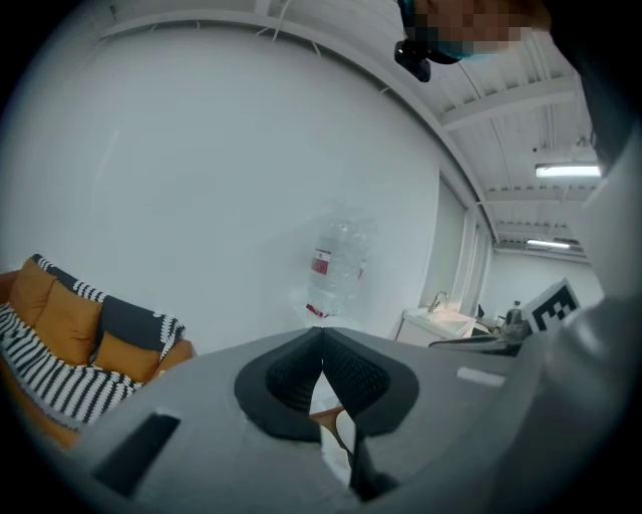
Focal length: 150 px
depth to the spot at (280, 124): 68 cm
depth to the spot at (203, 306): 63 cm
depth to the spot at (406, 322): 123 cm
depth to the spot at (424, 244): 132 cm
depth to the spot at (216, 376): 5 cm
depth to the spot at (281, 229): 75 cm
